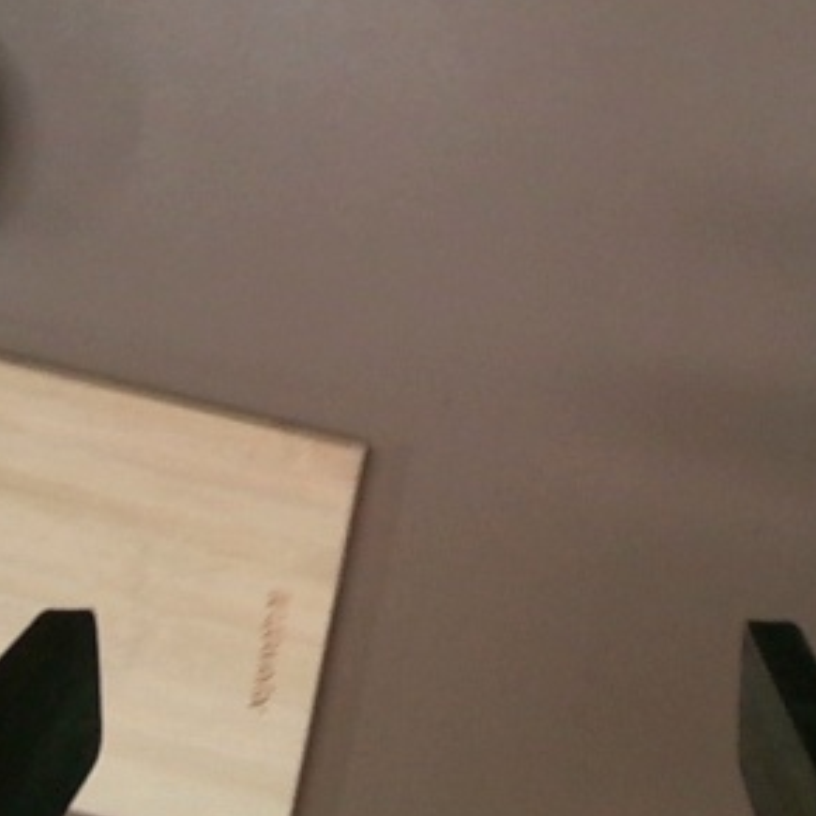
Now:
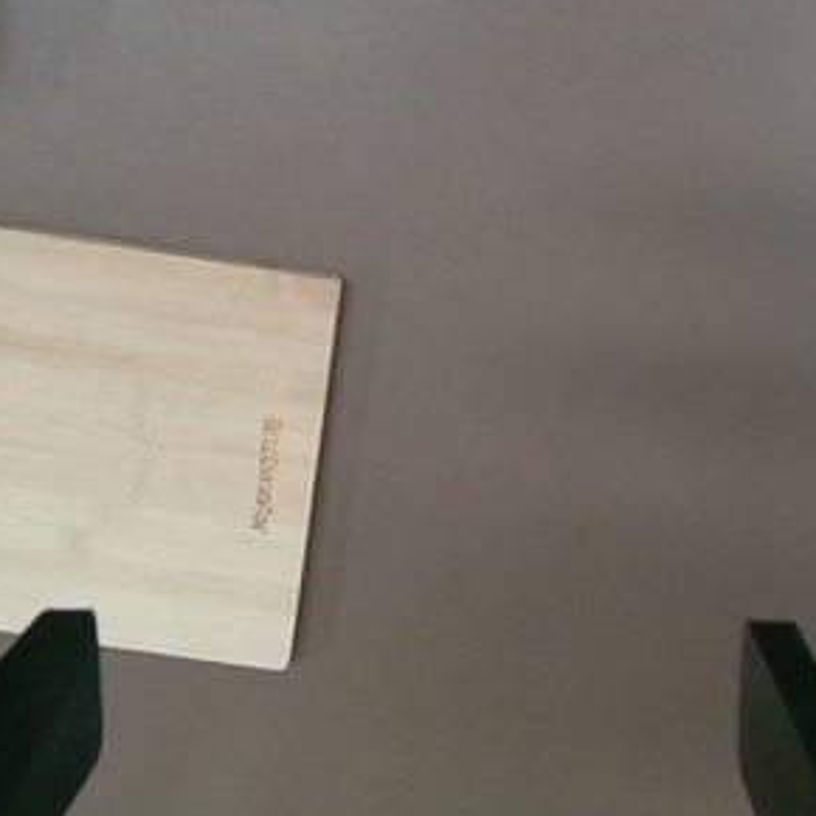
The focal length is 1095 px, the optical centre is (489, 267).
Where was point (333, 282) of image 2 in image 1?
[354, 450]
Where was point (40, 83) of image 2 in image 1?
[62, 214]
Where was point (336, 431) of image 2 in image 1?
[349, 610]
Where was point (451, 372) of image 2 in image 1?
[478, 558]
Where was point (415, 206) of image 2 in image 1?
[449, 374]
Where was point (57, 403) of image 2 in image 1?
[55, 553]
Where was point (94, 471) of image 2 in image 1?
hidden
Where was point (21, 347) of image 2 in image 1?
[22, 491]
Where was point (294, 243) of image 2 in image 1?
[315, 403]
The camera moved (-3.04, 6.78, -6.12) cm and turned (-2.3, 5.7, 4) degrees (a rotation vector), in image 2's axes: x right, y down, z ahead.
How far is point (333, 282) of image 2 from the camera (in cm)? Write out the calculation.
Match in image 1: (354, 450)
Lens distortion: small
Without the rotation = (354, 450) rotated by (2.3, -5.7, -4) degrees = (255, 421)
Disparity in y = 421 - 282 = 139 px
Pixels from centre = 421 - 267 = 154 px
Depth = (focal length * move down - pixels from centre * move ahead) / disparity = (1095 * 6.78 - 154 * (-6.12)) / 139 = (7424.1 - (-942.48)) / 139 = 8366.58 / 139 = 60.2 cm
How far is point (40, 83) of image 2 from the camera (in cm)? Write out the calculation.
Match in image 1: (62, 214)
Lens distortion: small
Without the rotation = (62, 214) rotated by (2.3, -5.7, -4) degrees = (-75, 202)
Disparity in y = 202 - 83 = 119 px
Pixels from centre = 202 - 267 = -65 px
Depth = (focal length * move down - pixels from centre * move ahead) / disparity = (1095 * 6.78 - (-65) * (-6.12)) / 119 = (7424.1 - 397.8) / 119 = 7026.3 / 119 = 59.0 cm
